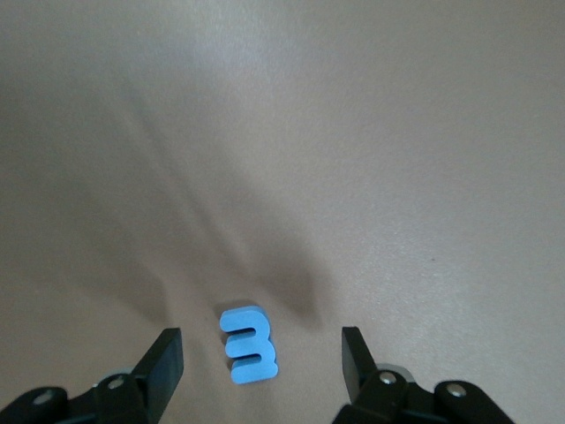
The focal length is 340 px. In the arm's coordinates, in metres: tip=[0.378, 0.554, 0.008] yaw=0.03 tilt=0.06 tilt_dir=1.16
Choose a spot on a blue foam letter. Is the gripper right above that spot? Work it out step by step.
Blue foam letter: at (248, 344)
Where the gripper would land: (262, 331)
Error right in the picture ≈ -0.007 m
Error up in the picture ≈ -0.007 m
Picture right, in the arm's axes = (cos(yaw), sin(yaw)) = (cos(0.03), sin(0.03)) = (1.000, 0.030)
Picture up, in the arm's axes = (-sin(yaw), cos(yaw)) = (-0.030, 1.000)
Move = error right · picture right + error up · picture up = -0.007 · (1.000, 0.030) + (-0.007) · (-0.030, 1.000) = (-0.007, -0.007) m
Target = tip + move = (0.378, 0.554) + (-0.007, -0.007) = (0.371, 0.547) m
Length of the move = √((-0.007)² + (-0.007)²) = 0.010 m
Lined up (within 0.02 m)? 0.010 < 0.02, so yes
